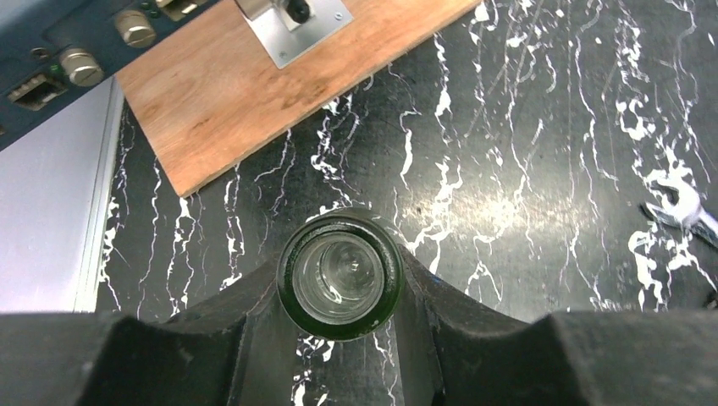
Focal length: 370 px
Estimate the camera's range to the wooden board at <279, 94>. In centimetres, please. Approx. 40.4cm
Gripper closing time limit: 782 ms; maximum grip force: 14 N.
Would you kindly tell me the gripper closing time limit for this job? The gripper closing time limit is 782 ms.
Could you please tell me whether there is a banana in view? No, there is no banana in view.
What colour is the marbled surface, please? The marbled surface is black with white veins.
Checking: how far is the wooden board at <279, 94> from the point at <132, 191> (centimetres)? Approx. 21.0cm
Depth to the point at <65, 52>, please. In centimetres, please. Approx. 12.3cm
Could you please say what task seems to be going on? The gripper seems to be holding a round, glassy object above the marbled surface, perhaps to pick it up or put it down.
